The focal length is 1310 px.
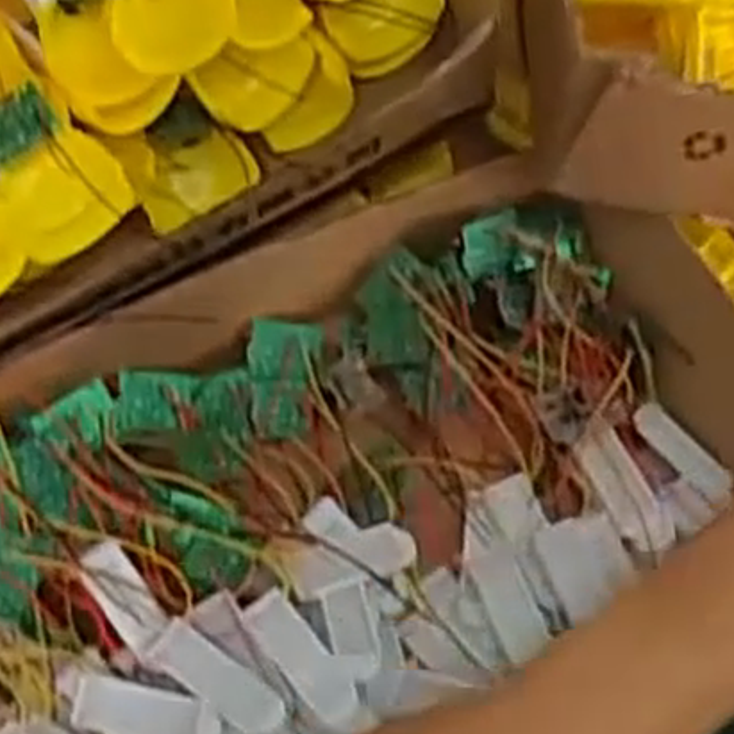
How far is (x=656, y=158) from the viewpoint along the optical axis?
558 millimetres

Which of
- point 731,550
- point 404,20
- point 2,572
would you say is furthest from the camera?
point 404,20

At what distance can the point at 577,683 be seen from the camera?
1.290 feet

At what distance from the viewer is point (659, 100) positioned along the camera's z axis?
530 mm

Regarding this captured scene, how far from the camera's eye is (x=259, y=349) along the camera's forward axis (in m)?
0.592

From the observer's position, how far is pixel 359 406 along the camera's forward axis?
0.591 meters

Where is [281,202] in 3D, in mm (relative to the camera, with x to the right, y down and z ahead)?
(-37, -70, 558)

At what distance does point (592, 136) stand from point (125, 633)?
27.6cm

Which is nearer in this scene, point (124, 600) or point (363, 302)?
point (124, 600)

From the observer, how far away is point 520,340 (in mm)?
606

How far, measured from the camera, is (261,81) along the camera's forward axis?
1.795 ft

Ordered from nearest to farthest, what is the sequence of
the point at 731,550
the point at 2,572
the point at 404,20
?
1. the point at 731,550
2. the point at 2,572
3. the point at 404,20

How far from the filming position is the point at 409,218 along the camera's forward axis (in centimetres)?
59.0

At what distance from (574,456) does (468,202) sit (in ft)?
0.402

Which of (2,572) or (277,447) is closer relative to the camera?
(2,572)

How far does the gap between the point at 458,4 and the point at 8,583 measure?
0.309m

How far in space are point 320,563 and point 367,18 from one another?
0.234m

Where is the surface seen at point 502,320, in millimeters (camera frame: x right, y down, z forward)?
(60, -21, 603)

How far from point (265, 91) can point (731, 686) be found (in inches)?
11.85

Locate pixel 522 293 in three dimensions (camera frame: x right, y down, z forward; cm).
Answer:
(6.9, -3.3, 60.6)

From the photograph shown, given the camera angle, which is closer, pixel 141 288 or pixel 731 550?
pixel 731 550

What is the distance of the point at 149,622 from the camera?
52.5cm

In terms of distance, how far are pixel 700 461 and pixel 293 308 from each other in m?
0.190
